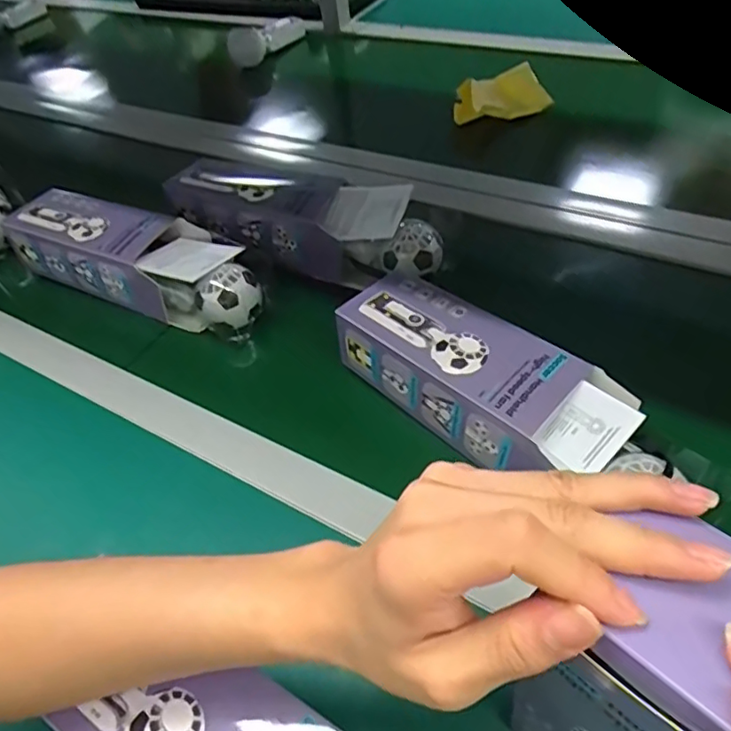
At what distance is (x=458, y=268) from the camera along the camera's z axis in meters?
0.603

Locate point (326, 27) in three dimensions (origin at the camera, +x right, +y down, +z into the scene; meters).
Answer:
(-0.071, -0.606, 1.053)

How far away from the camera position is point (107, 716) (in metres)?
0.306

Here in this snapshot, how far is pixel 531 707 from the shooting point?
27.2 centimetres

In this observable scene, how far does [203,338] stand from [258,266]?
108 mm

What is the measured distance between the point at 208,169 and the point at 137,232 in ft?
0.433

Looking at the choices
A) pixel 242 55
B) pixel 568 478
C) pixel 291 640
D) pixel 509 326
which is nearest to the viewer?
pixel 568 478

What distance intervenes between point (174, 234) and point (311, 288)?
0.519 ft

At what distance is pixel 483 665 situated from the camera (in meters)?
0.184

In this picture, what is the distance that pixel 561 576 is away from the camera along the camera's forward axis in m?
0.167

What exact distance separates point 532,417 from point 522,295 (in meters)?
0.266

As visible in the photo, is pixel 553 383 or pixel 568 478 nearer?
pixel 568 478

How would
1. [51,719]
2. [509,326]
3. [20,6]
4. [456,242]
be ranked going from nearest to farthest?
1. [51,719]
2. [509,326]
3. [456,242]
4. [20,6]

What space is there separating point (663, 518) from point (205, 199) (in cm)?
58.1

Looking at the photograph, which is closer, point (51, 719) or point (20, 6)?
point (51, 719)

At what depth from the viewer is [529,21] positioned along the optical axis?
52.59 inches

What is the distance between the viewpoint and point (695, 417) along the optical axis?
66.0cm

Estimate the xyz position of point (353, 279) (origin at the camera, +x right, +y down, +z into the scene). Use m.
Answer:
(-0.012, -0.089, 0.607)

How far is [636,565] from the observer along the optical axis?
182 mm

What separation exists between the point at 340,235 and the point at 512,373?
0.244 metres

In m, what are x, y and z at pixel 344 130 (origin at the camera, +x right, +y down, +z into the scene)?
(-0.042, -0.470, 1.177)

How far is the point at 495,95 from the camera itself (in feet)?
2.548

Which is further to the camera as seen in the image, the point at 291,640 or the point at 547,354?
the point at 547,354
